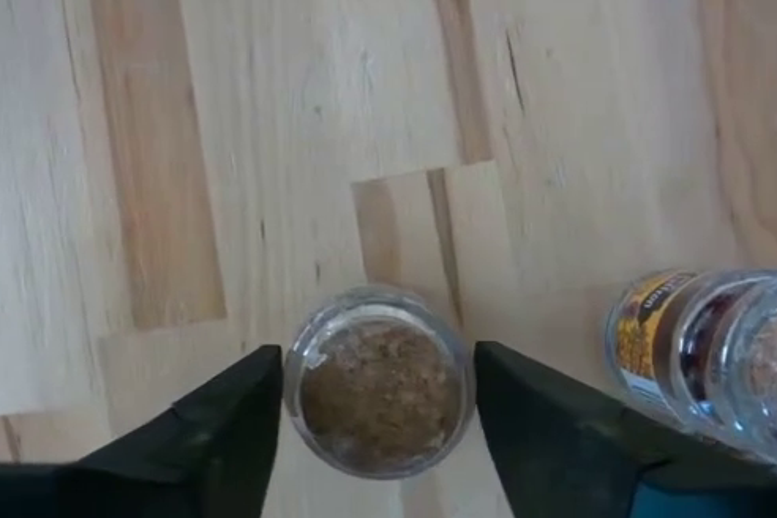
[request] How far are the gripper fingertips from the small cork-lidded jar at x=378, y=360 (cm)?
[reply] Approximately 0.7 cm.
